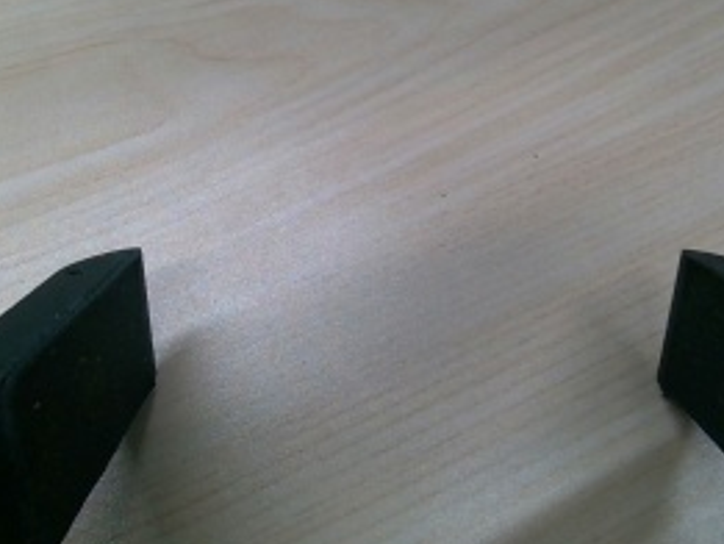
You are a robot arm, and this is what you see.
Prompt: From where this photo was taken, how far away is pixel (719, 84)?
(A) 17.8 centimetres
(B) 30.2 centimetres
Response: A

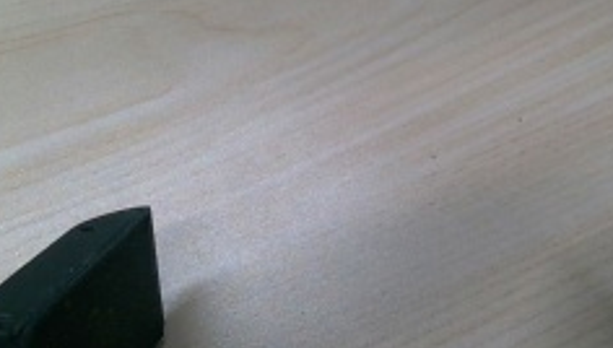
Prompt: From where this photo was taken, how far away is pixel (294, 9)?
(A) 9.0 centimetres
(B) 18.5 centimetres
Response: B

